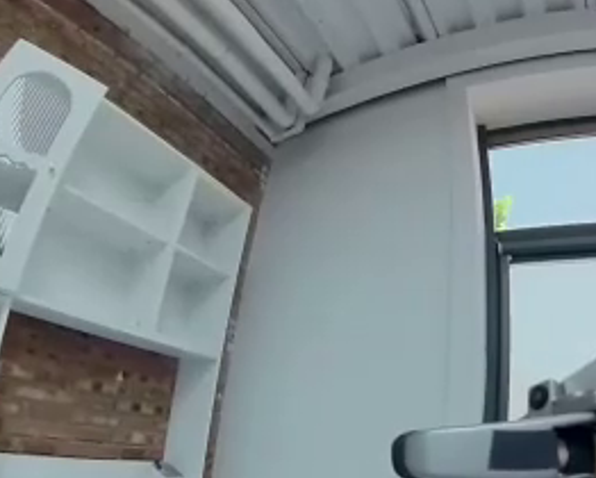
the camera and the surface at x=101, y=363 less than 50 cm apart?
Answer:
no
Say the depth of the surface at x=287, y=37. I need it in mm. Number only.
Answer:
1880
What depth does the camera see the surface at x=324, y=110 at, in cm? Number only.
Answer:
198.5
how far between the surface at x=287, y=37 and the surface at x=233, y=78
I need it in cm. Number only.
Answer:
46.7
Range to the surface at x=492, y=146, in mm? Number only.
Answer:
1698
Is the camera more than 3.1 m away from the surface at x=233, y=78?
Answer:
no
